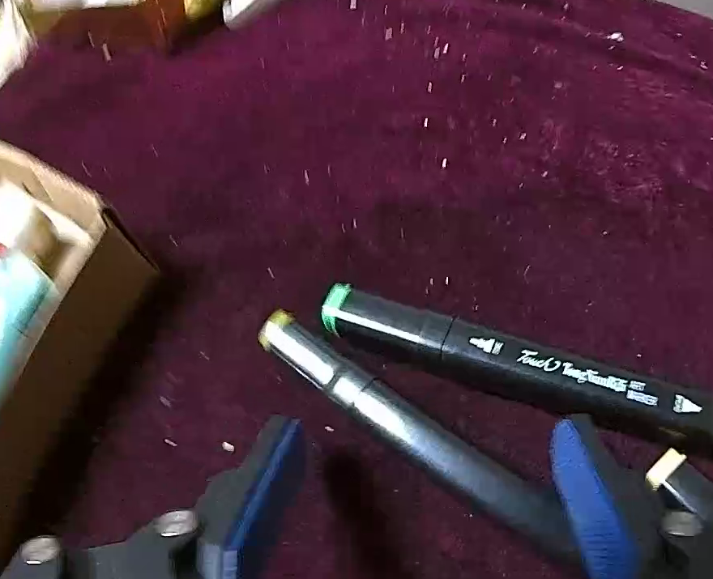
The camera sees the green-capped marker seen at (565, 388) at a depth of 114 mm.
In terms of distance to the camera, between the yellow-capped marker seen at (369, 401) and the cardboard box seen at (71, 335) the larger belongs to the cardboard box.
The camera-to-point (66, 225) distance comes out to 205 mm.
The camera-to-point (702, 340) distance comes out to 121 mm.
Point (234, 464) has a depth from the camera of 138 mm.
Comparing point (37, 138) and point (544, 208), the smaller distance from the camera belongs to point (544, 208).
